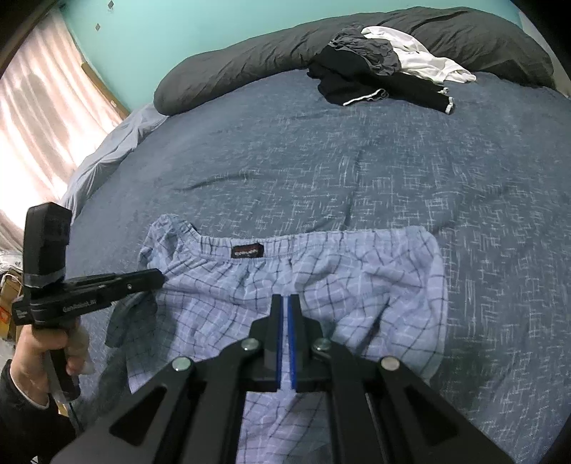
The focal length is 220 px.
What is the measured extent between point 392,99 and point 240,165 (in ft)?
1.020

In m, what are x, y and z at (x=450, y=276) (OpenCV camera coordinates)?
(0.131, 0.024, 0.135)

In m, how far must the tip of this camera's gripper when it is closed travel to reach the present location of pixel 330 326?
0.036

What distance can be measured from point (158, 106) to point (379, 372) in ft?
4.287

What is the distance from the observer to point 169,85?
74.5 centimetres

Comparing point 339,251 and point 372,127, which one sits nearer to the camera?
point 339,251

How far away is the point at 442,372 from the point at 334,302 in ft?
0.321

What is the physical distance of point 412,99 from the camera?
10.94 inches

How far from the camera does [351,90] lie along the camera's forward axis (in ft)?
1.138

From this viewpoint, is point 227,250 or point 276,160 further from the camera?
point 276,160

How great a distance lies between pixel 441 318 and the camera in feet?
0.329

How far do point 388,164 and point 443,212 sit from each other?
90 mm

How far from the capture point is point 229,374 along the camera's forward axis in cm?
6.2

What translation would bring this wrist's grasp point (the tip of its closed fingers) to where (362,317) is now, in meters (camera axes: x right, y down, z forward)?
(0.049, 0.010, 0.001)

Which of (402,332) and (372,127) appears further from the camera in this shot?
(372,127)

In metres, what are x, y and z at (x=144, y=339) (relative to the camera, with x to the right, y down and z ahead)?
(-0.157, 0.106, 0.194)

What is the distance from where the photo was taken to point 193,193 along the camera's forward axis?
1.077 ft

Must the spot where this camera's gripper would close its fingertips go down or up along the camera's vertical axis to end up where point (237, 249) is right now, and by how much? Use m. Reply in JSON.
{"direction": "up", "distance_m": 0.033}

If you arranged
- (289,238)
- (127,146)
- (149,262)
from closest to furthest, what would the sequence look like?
(289,238), (149,262), (127,146)

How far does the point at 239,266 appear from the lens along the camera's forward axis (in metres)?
0.198

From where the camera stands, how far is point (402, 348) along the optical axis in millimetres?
105

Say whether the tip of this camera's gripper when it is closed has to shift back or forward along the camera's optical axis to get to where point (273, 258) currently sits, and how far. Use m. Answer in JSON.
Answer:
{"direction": "forward", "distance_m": 0.062}

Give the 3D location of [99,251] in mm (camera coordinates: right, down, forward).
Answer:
(-437, 13, 383)

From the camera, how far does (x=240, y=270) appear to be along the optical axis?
0.195 meters

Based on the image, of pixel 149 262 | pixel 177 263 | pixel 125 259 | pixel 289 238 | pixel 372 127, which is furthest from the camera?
pixel 125 259

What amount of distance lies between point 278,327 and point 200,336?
11.6cm
